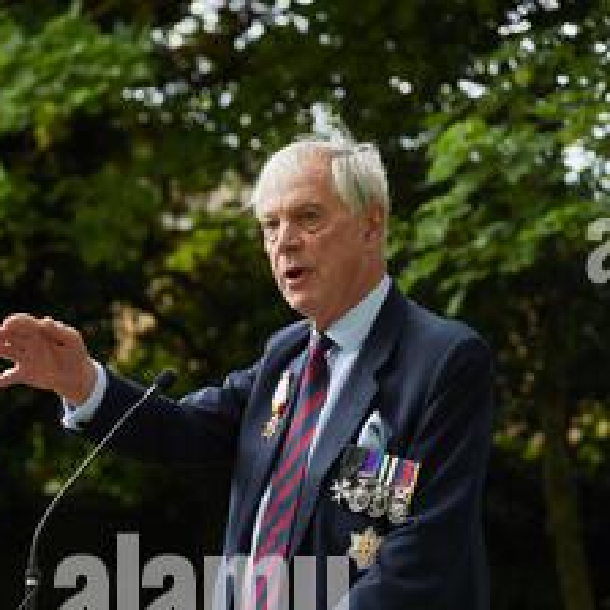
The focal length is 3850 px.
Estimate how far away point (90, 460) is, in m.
6.266
